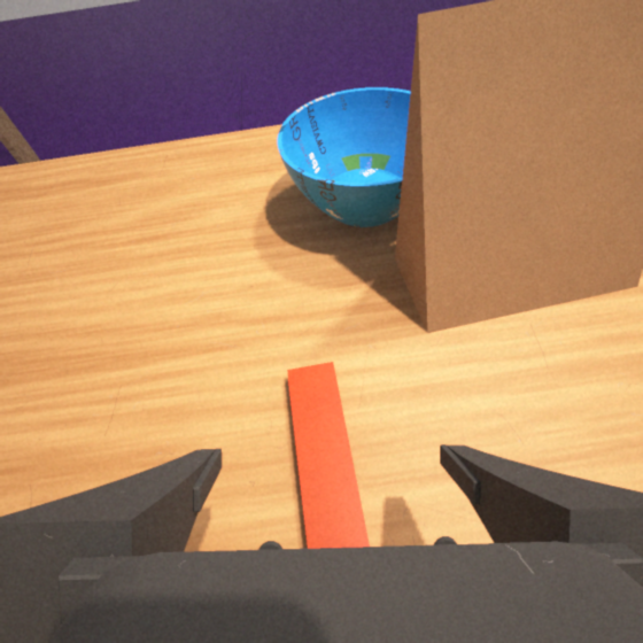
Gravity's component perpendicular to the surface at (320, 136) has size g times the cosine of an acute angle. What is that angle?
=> 65 deg
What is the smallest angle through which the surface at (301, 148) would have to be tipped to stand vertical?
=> 24 deg
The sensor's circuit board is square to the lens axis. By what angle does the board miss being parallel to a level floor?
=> 36 deg
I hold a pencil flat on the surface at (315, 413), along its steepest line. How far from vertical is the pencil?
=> 90 deg
